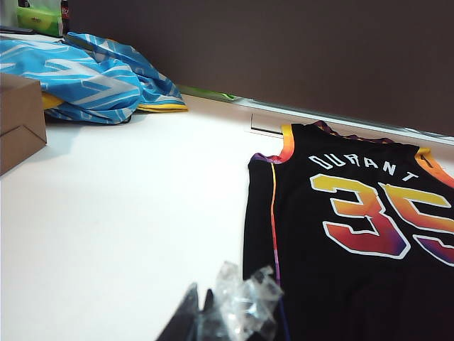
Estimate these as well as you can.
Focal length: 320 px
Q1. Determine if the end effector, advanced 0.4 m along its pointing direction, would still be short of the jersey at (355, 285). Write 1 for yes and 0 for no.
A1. 0

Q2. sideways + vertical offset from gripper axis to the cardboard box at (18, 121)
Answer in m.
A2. Left 0.257 m and down 0.059 m

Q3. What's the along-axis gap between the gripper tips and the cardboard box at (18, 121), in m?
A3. 0.309 m

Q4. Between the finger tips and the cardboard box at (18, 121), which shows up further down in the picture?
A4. The finger tips

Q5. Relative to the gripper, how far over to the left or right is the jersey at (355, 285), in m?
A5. Right 0.126 m

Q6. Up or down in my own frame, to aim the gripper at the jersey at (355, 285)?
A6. Down

